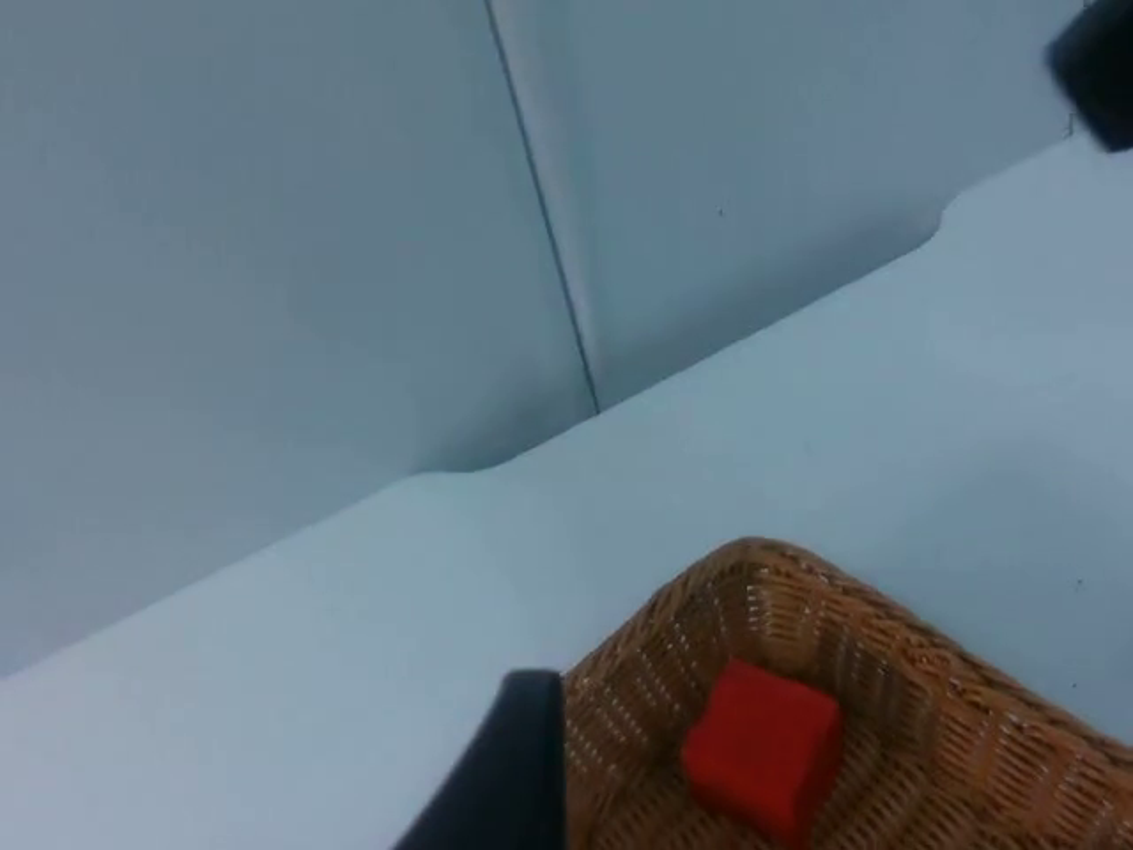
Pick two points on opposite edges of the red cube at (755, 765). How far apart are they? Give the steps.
Physical size: about 6.4 cm
Opposite edges: (731, 816), (796, 680)
Size in pixels = sqrt((796 - 731)^2 + (816 - 680)^2) = 151 px
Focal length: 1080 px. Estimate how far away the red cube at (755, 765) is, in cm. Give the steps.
Depth = focal length * physical size / size in pixels = 1080 * 6.4 / 151 = 45.8 cm
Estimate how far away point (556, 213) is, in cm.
62.3
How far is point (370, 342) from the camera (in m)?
0.614
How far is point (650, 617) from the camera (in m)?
0.498
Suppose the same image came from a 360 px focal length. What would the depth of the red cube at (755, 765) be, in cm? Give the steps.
Depth = focal length * physical size / size in pixels = 360 * 6.4 / 151 = 15.3 cm
